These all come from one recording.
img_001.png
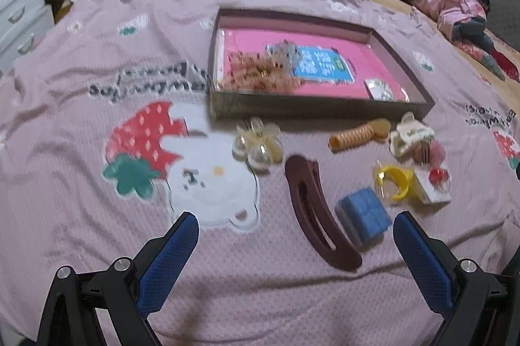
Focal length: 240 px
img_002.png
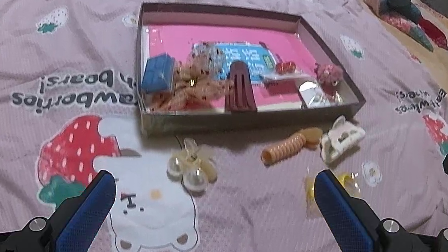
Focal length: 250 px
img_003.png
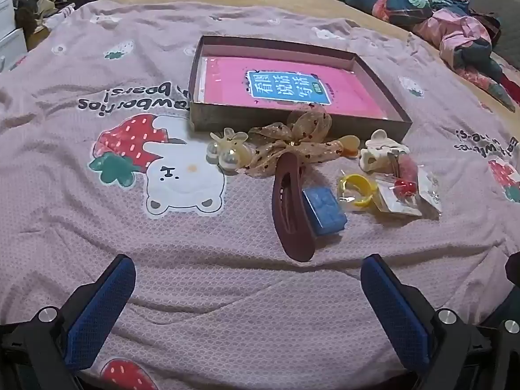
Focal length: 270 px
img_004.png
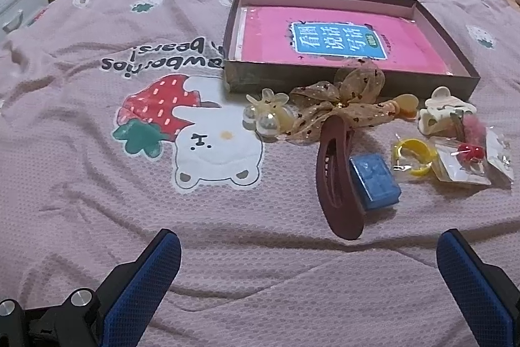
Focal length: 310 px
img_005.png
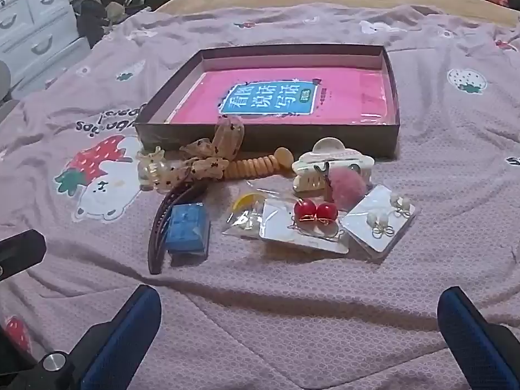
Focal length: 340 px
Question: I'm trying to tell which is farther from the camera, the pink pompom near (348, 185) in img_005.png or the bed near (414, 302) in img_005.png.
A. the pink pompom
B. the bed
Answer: A.

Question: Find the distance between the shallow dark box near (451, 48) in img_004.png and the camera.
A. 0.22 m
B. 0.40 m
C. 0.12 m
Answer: B.

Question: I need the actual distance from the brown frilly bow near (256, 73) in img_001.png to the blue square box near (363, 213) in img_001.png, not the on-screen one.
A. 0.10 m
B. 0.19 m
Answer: B.

